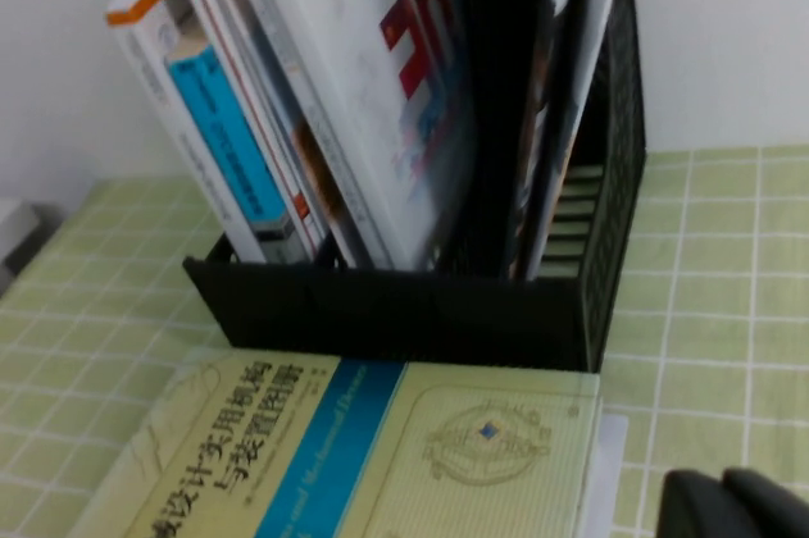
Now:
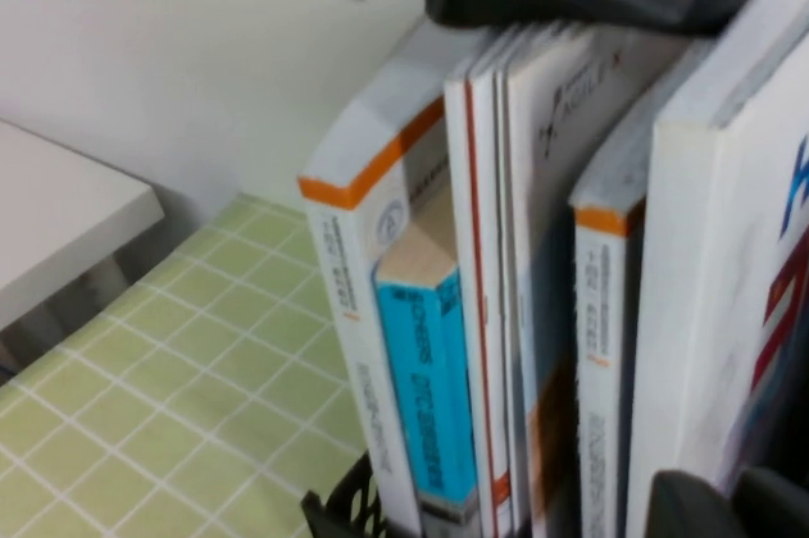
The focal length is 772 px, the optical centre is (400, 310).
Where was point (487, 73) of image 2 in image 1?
out of view
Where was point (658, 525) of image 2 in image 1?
on the gripper
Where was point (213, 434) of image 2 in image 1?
[124, 318]
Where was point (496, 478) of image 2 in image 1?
[294, 196]
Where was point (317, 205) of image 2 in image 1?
[119, 28]
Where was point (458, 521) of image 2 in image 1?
[282, 237]
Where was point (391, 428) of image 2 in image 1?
[216, 179]
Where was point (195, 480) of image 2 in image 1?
[120, 347]
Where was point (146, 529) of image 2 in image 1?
[93, 382]
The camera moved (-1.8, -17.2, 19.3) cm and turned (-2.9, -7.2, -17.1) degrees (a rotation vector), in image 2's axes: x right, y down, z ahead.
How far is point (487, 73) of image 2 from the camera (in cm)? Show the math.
Same point in image 1: out of view, so can't triangulate
Estimated depth: about 19.4 cm
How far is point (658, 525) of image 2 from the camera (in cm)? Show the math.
Same point in image 1: it moves with the camera, so can't triangulate
Estimated depth: about 10.7 cm
